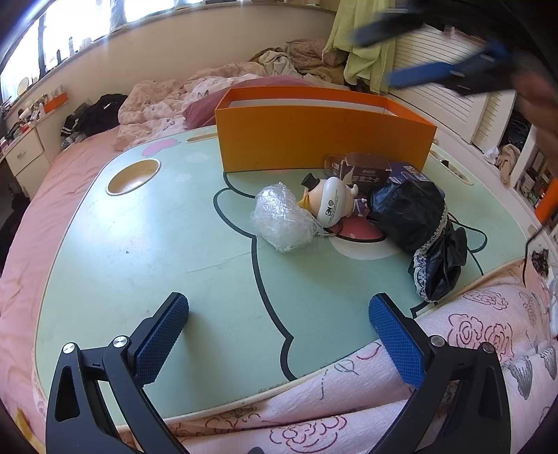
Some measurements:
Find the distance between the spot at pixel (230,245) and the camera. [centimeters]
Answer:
Around 14.3 centimeters.
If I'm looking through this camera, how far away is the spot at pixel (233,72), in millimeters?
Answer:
Around 869 millimeters.
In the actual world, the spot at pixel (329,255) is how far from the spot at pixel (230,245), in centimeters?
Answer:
Around 6.7 centimeters.
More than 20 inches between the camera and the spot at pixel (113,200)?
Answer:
No.
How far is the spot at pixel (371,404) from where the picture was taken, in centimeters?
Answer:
Around 6.9 centimeters.
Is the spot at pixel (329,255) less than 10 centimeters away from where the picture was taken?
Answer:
No.
